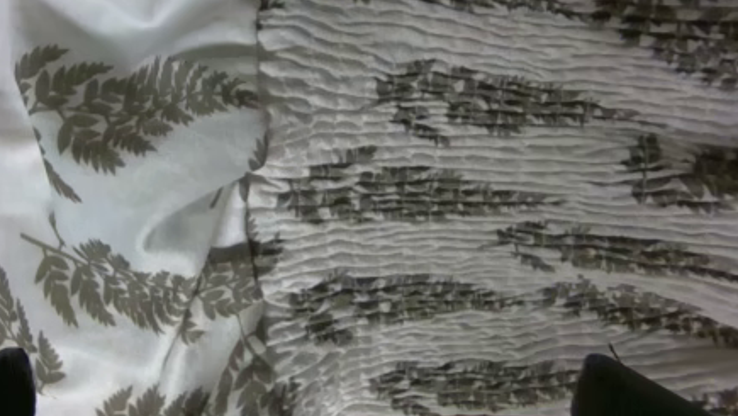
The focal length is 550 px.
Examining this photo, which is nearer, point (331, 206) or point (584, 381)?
point (584, 381)

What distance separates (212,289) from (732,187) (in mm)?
170

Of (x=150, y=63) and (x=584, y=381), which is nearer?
(x=584, y=381)

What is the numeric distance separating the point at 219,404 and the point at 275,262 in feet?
0.179

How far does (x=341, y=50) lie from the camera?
0.559ft

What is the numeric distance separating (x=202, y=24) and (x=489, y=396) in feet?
0.546

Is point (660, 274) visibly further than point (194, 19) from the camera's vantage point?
Yes

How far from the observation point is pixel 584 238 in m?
0.197

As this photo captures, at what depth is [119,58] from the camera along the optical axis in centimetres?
17.4

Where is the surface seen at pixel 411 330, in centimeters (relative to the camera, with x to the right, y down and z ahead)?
(1.5, 4.5, 20.9)

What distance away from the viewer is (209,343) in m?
0.196

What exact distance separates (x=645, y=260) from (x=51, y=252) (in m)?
0.213

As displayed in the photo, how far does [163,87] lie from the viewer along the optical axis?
16.2cm

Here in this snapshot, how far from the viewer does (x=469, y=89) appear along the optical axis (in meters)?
0.181

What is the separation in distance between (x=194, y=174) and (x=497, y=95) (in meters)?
0.099

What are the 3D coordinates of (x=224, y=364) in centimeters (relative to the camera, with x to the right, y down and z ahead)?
(-5.3, 5.7, 19.9)

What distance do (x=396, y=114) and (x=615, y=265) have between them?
0.091 metres

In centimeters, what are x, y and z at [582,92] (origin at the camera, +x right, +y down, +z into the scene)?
(6.7, -3.7, 18.3)

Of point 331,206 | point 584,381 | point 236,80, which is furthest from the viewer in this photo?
point 331,206

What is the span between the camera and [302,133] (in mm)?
174

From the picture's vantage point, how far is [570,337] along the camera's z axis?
0.211 m

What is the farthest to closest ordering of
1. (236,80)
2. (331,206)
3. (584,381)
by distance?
(331,206) → (236,80) → (584,381)

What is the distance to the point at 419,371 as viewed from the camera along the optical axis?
0.699 feet
